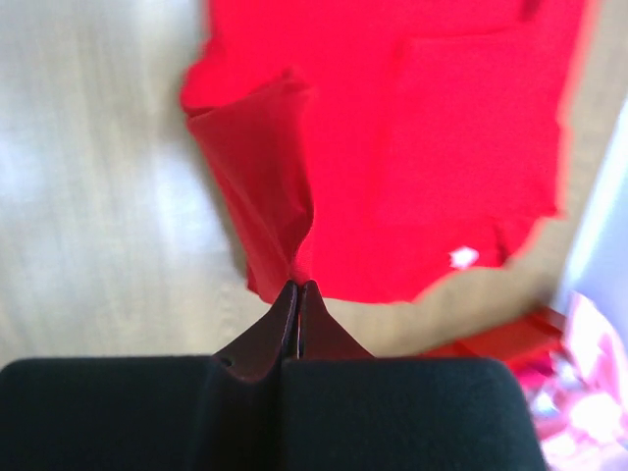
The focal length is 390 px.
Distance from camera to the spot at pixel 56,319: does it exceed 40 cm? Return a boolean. False
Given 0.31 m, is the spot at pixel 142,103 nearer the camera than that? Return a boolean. True
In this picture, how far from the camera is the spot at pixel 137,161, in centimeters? About 25.5 cm.
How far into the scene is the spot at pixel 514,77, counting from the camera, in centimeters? About 36.4 cm.
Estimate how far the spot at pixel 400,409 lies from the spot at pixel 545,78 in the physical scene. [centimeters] About 45.1 cm.
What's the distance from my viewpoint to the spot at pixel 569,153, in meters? About 0.462 m.
